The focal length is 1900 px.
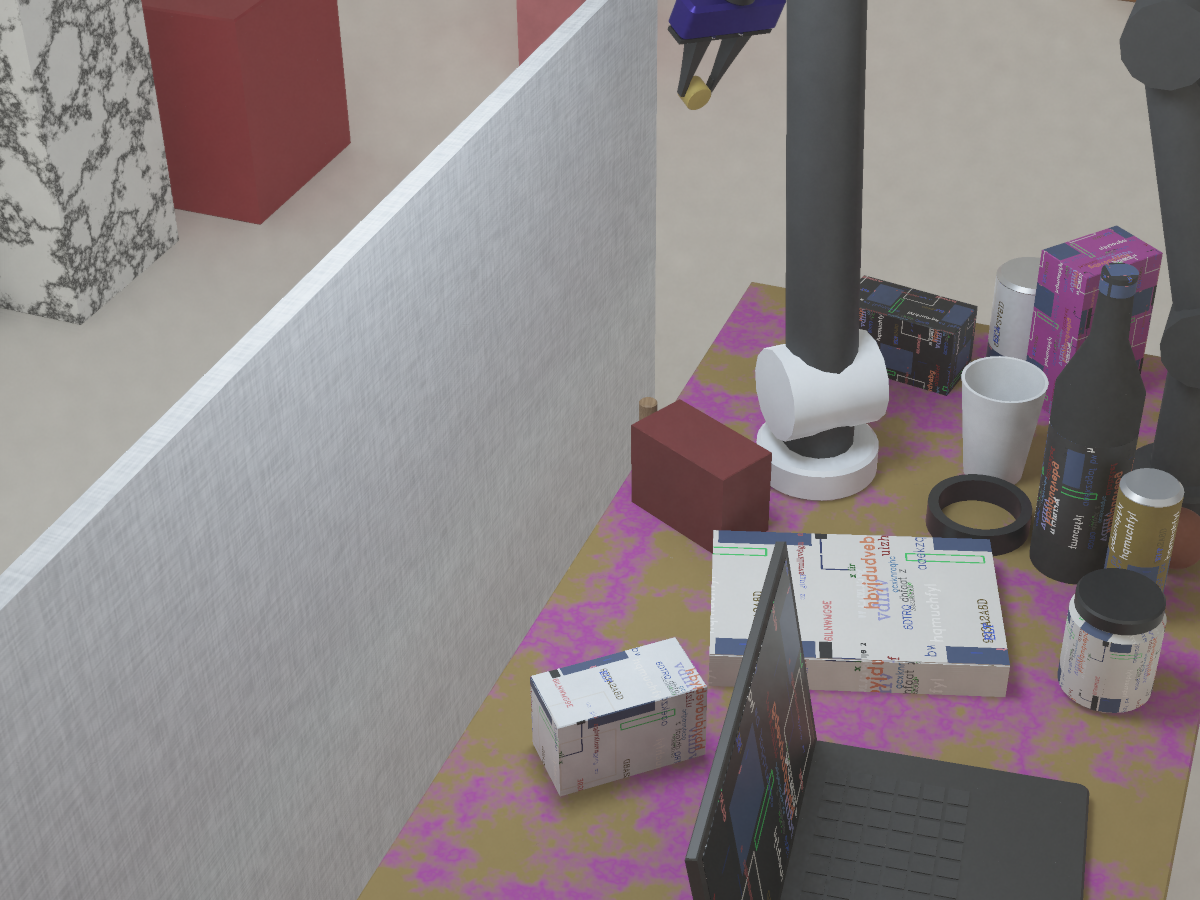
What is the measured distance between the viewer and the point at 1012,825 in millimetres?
1448

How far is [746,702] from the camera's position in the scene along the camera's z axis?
1.291 meters

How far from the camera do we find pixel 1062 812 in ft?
4.785

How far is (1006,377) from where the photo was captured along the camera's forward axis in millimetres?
1820

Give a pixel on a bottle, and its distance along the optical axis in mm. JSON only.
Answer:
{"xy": [1090, 438], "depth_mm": 1611}

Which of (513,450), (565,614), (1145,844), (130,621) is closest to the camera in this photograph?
(130,621)

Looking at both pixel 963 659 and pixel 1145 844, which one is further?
pixel 963 659

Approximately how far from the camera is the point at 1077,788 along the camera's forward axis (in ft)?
4.852

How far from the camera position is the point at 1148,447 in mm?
1812

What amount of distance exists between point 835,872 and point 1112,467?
455 mm

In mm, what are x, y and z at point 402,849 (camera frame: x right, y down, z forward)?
(-151, 306, 1451)

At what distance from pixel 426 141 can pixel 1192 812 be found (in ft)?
7.266

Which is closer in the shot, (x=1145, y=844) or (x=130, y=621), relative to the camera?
(x=130, y=621)

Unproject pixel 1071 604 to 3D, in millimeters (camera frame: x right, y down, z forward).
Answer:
(386, 126, 1552)

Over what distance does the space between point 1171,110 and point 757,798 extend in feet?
2.245

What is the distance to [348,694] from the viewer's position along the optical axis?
1619mm

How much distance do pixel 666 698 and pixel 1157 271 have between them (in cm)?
72.4

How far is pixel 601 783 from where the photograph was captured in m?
1.503
